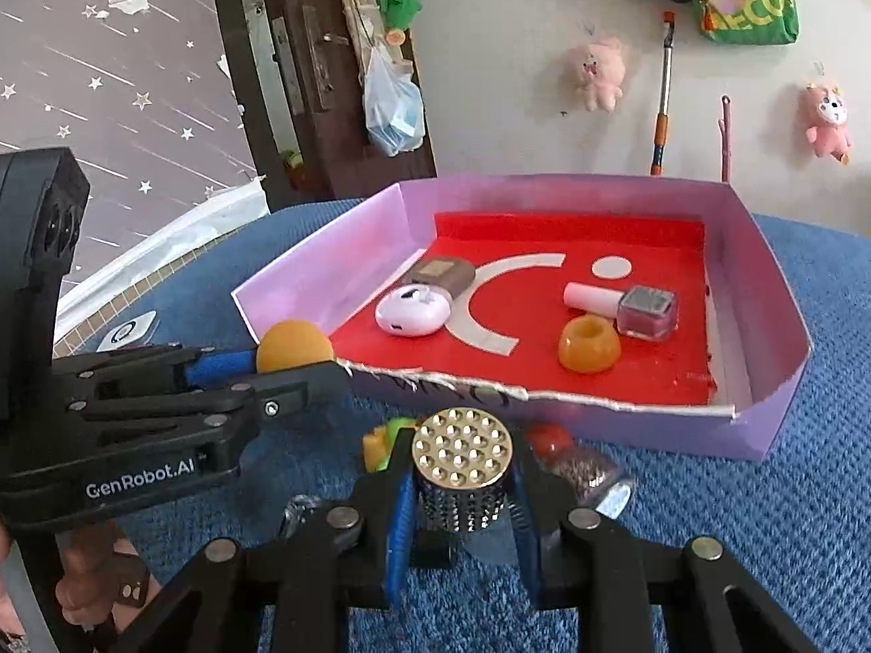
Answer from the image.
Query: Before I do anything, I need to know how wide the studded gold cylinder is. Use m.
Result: My estimate is 0.02 meters.
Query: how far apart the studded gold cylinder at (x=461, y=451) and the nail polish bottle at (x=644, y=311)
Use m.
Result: ~0.17 meters
